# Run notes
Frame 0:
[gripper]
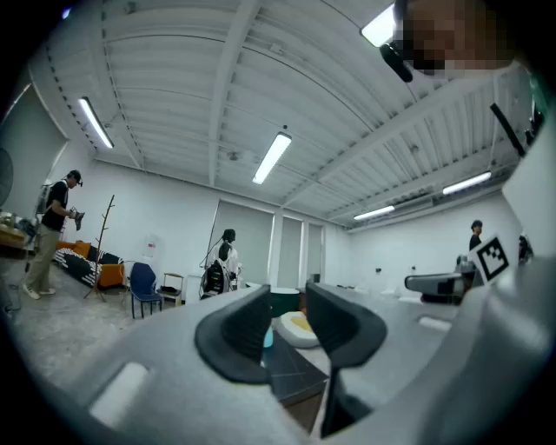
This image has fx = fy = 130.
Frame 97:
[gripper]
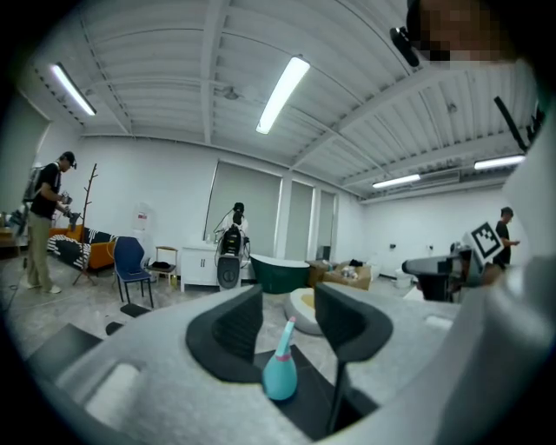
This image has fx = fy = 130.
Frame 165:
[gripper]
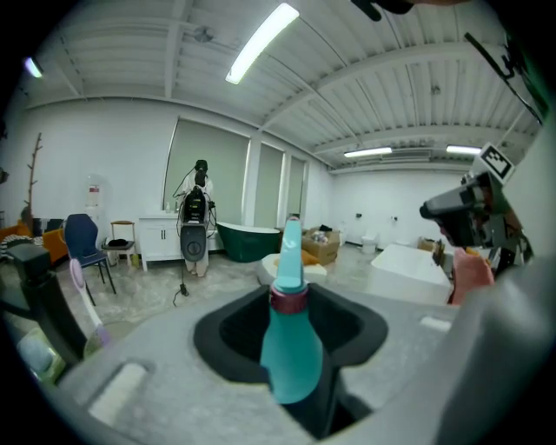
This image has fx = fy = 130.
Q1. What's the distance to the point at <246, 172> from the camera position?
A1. The camera is 3.19 metres from the point at <246, 172>.

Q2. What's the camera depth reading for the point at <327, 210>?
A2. I'd say 4.93 metres.

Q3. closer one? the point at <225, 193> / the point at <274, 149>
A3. That would be the point at <225, 193>.

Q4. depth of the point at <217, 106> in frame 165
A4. Maybe 2.12 metres.

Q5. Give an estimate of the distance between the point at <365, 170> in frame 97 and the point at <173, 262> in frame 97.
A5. About 5.12 metres apart.

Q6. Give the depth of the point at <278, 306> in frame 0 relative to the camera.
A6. The depth is 2.74 metres.

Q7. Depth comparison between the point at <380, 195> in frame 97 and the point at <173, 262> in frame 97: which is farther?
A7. The point at <380, 195> in frame 97 sits farther back.

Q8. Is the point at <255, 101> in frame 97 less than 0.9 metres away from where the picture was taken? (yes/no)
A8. No.

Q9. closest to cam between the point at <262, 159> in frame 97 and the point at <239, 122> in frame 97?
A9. The point at <239, 122> in frame 97 is nearer.

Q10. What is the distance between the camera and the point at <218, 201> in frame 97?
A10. It's 2.94 metres away.

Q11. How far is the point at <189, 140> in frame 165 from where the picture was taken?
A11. 2.21 metres or so.

